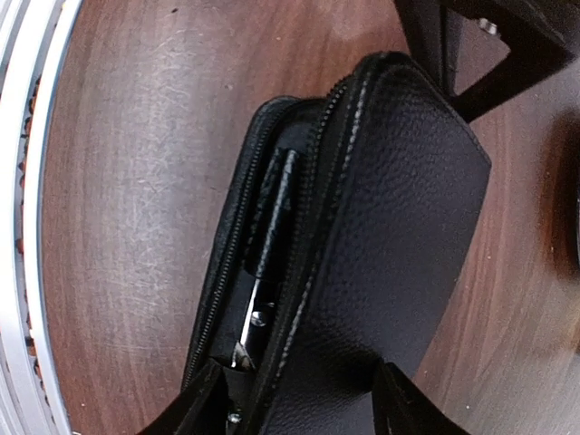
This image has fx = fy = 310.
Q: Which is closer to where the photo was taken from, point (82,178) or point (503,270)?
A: point (82,178)
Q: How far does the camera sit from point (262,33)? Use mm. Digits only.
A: 126
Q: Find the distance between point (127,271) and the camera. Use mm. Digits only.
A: 128
